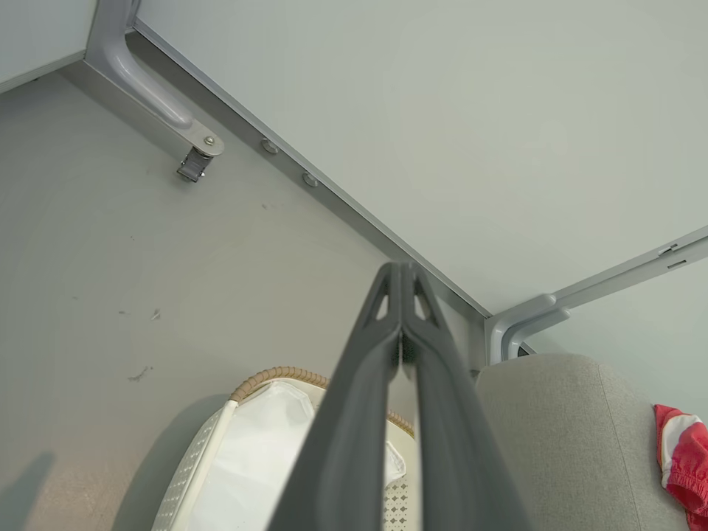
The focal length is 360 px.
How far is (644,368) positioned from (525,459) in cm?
68.7

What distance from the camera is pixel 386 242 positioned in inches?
34.33

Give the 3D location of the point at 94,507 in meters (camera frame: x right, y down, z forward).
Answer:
(-0.264, 0.246, 0.383)

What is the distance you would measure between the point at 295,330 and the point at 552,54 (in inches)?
22.65

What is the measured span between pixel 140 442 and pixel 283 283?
29.8cm

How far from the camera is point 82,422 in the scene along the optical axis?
0.408 meters

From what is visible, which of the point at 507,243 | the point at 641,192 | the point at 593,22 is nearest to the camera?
the point at 593,22

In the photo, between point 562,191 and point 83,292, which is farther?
point 562,191

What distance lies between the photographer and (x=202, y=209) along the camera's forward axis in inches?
23.89

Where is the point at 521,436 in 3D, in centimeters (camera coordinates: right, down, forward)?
(25.8, 26.4, 53.3)

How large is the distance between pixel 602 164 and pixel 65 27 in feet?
2.580

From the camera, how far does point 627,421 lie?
482mm

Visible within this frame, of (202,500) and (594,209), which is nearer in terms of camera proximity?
(202,500)

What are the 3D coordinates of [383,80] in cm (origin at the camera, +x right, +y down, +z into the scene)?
(4.8, -29.3, 55.9)

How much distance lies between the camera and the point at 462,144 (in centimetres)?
60.2

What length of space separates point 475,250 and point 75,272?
67.4 centimetres

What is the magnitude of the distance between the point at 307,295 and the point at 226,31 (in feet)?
1.463

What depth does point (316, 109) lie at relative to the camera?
619mm

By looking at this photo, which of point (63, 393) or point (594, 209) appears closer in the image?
point (63, 393)

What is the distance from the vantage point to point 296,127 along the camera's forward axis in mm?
653

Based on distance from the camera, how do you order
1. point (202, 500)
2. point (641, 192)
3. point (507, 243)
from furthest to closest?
1. point (507, 243)
2. point (641, 192)
3. point (202, 500)

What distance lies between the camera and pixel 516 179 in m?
0.624

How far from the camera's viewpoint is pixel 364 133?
24.86 inches
